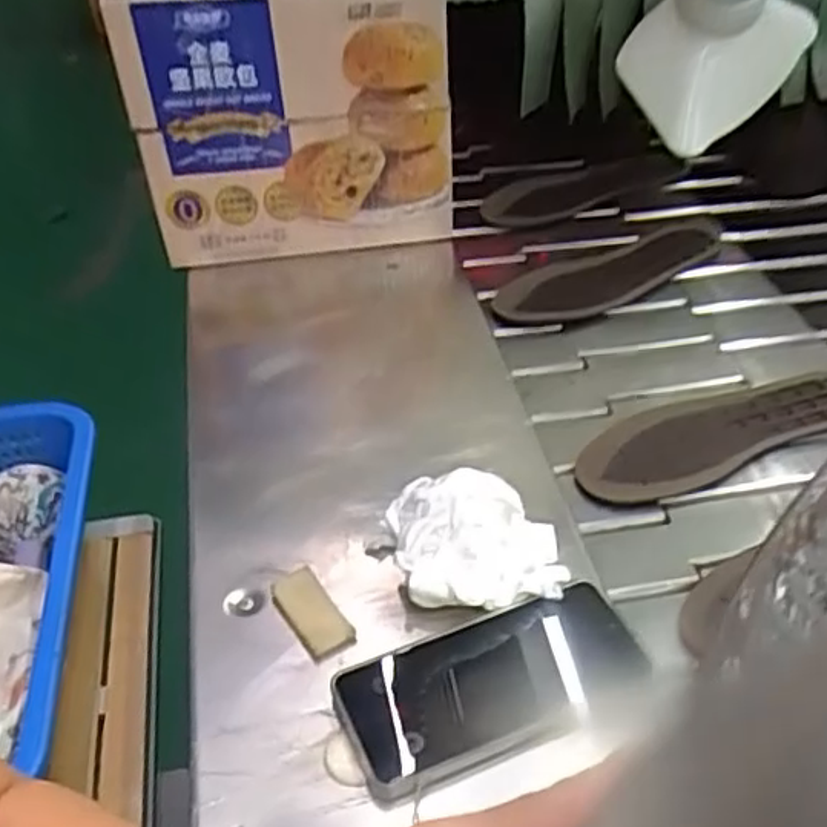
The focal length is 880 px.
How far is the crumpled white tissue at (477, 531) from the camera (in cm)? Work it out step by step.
Opposite edges: (386, 530), (555, 531)
True size ≈ 10.4 cm
Size in the image = √((555 - 386)² + (531 - 530)²) = 169 px
Distance from the camera = focal length · true size / size in the image = 880 · 10.4 / 169 = 54.2 cm
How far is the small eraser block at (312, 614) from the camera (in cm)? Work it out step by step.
Opposite edges: (282, 573), (338, 654)
True size ≈ 5.8 cm
Size in the image = √((338 - 282)² + (654 - 573)²) = 98 px
Distance from the camera = focal length · true size / size in the image = 880 · 5.8 / 98 = 52.1 cm
